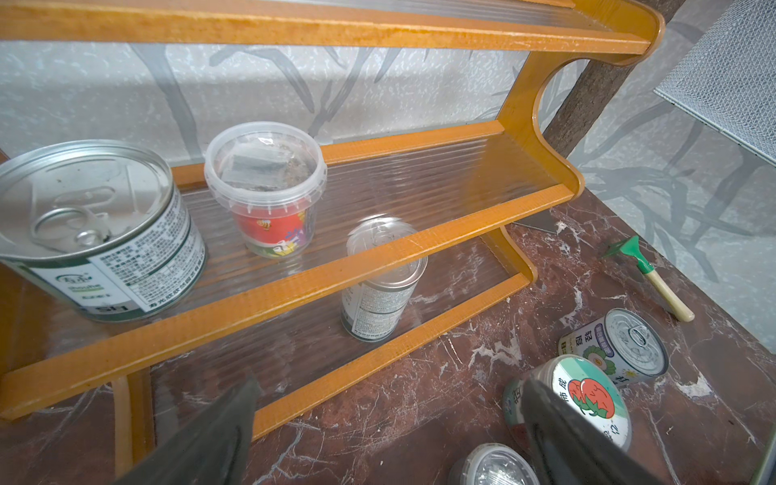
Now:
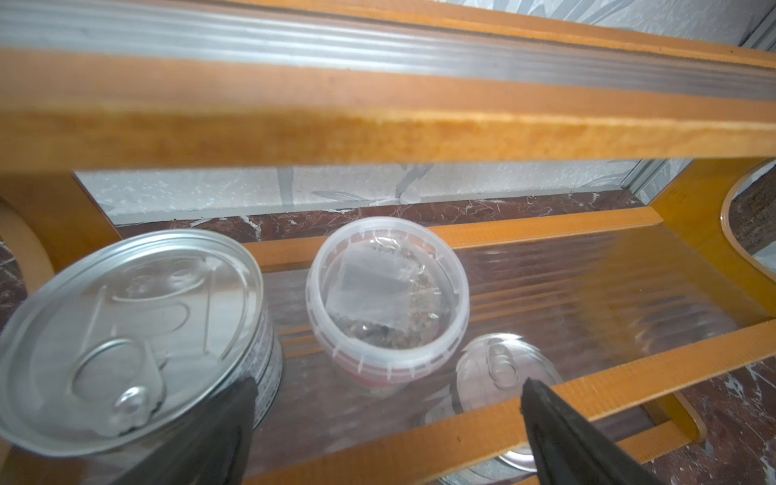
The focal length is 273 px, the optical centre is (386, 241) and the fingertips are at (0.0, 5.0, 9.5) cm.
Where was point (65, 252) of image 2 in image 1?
out of view
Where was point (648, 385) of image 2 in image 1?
[470, 227]
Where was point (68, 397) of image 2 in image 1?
[34, 238]
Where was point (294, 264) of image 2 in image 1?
[203, 183]
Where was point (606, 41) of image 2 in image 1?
out of view
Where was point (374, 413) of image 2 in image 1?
[284, 272]
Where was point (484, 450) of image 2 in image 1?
[359, 272]
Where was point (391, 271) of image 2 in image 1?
[270, 158]
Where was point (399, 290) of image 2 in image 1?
[276, 167]
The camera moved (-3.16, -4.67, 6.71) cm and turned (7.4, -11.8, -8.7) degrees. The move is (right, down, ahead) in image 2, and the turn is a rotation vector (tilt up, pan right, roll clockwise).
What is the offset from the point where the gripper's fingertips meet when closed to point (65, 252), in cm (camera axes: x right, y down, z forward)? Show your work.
Same point in image 1: out of view, so can't triangulate
Estimated depth ≈ 12.6 cm
Right of the camera = (x - centre x) · depth / focal length = (65 - 386) · 12.6 / 273 = -14.8 cm
Down from the camera = (y - centre y) · depth / focal length = (252 - 241) · 12.6 / 273 = 0.5 cm
Offset = (right, down, depth) - fingertips = (-14.8, 0.5, 12.6) - (0.0, 5.0, 9.5) = (-14.8, -4.5, 3.1) cm
Would closing now pinch that exact spot? no
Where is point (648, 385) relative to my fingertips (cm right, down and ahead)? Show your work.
Same point in image 1: (470, 227)
Lens distortion: small
Without the rotation = (470, 227) rotated by (-7.4, 11.8, 8.7) degrees = (536, 281)
Disparity in x = 536 - 648 = -112 px
Pixels from centre = 536 - 386 = 150 px
Depth = (focal length · move right - pixels from centre · move ahead) / disparity = (273 · (-3.16) - 150 · 6.71) / (-112) = (-862.68 - 1006.5) / (-112) = -1869.18 / (-112) = 16.7 cm
Right of the camera ≈ 16.1 cm
Down from the camera ≈ 8.3 cm
Offset = (right, down, depth) - fingertips = (16.1, 8.3, 16.7) - (0.0, 5.0, 9.5) = (16.1, 3.3, 7.2) cm
Would closing now pinch that exact spot? no
